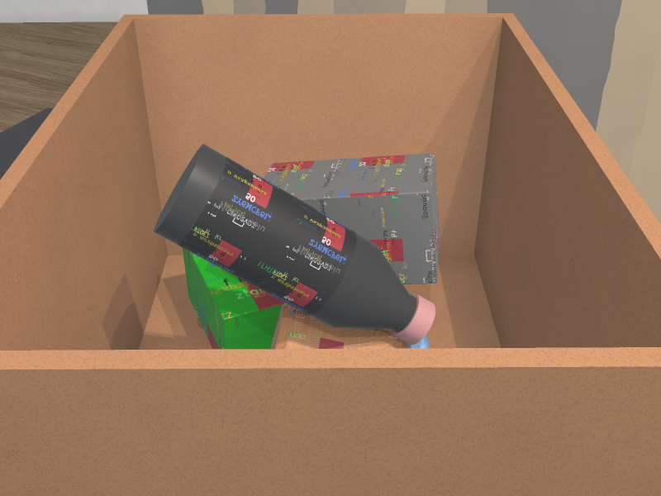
From the lens, the bottle near (288, 249) is about 430 millimeters away.
In the depth comparison of pixel (173, 344) and pixel (27, 23), the closer one is pixel (173, 344).
Of pixel (511, 107) and pixel (240, 263), the camera is farther from pixel (511, 107).
Pixel (131, 47) sits 573 millimeters from the camera.
The distance from the camera to pixel (441, 228) comes out to 684 millimeters.
The direct distance between the bottle near (288, 249) and pixel (27, 23) works out to 3289 millimeters.
Going straight from pixel (441, 228) to pixel (240, 263) covers 295 millimeters.
The z-distance from the camera to pixel (312, 370) is 254 millimeters.
